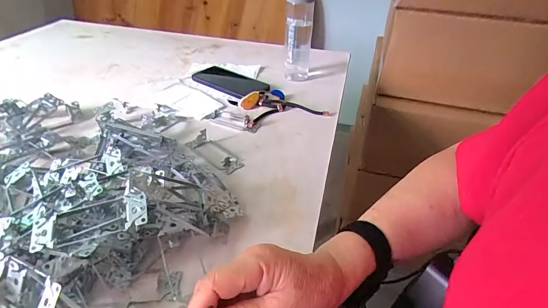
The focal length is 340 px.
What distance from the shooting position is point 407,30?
77.8 cm

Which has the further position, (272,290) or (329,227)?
(329,227)

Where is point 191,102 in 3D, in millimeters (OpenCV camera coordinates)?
(-163, -102, 666)

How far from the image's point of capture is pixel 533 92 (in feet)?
0.89

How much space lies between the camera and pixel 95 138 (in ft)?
1.73

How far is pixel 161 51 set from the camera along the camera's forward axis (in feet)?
2.75

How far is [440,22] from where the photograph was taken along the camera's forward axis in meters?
0.78

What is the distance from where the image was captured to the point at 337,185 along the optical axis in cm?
137.0

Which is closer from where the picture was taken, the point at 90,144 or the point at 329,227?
the point at 90,144

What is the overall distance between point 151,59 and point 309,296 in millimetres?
715

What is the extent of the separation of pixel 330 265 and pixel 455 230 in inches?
6.22

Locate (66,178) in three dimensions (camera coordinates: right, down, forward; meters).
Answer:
(-0.244, 0.029, 0.398)

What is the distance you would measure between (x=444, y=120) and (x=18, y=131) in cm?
91.8

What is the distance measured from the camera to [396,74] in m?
0.90

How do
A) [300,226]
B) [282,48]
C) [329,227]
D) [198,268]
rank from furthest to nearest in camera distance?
[329,227] → [282,48] → [300,226] → [198,268]

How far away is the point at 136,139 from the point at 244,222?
188 millimetres

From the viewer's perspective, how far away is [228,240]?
1.269 feet

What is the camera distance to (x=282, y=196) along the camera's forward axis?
0.46 m

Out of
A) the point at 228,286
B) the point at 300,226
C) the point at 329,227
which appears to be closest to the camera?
the point at 228,286

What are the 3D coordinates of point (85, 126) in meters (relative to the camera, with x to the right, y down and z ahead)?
(-0.310, -0.045, 0.557)

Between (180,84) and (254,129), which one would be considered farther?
(180,84)

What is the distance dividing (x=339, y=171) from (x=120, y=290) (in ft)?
3.59

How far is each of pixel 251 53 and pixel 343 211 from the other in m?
0.83
